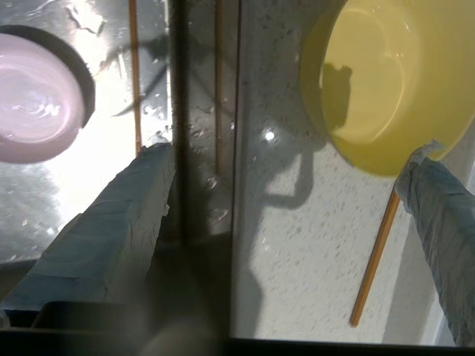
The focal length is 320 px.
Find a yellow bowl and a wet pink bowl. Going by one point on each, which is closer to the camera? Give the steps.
Yellow bowl: pixel (398, 55), depth: about 21.9 cm
Wet pink bowl: pixel (13, 104), depth: about 33.3 cm
Depths: 21.9 < 33.3
Closer: yellow bowl
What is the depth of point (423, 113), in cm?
22.0
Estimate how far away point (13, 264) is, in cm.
37.6
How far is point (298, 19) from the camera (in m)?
0.19
